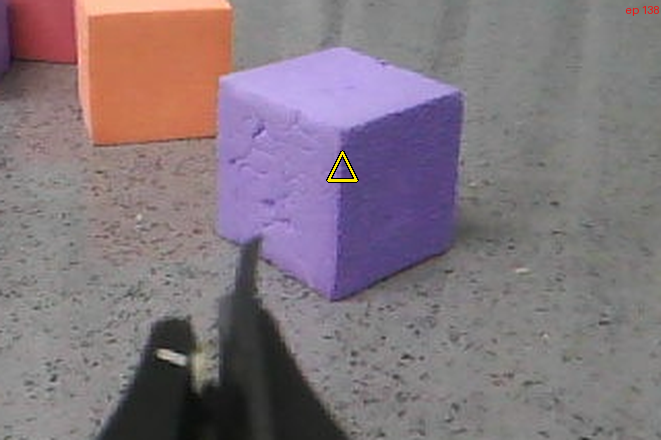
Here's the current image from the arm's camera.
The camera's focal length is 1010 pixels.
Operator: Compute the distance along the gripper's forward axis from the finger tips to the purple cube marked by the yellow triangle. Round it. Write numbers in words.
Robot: Eighteen centimetres.
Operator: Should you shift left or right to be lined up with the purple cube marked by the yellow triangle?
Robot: Right.
